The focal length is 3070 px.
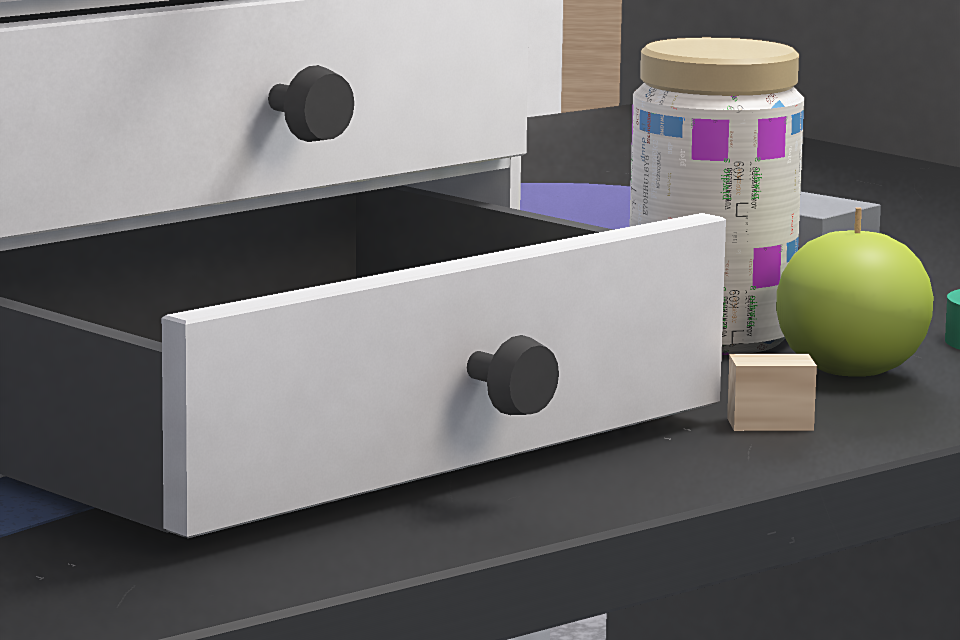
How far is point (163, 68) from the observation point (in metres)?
1.08

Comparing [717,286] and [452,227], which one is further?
[452,227]

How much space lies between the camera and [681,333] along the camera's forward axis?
1.14m

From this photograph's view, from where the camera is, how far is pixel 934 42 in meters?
1.70

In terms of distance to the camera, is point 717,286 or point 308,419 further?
point 717,286

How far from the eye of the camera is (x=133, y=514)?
1.01 metres

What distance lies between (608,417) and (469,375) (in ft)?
0.25

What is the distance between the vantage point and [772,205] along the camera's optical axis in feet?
4.11

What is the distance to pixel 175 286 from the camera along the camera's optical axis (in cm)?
121.7

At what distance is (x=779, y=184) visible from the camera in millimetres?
1252

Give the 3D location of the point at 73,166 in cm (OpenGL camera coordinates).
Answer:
(-14.0, 5.3, -105.9)

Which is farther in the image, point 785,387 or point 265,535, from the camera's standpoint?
point 785,387

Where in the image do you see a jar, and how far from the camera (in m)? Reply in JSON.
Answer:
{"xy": [724, 163], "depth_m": 1.241}

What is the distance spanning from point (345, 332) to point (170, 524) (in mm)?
87

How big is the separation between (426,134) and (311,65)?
6.7 centimetres

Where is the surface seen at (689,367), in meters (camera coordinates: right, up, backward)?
(0.078, -0.018, -1.145)

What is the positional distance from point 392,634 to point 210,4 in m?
0.26

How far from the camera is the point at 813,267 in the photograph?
1.22m
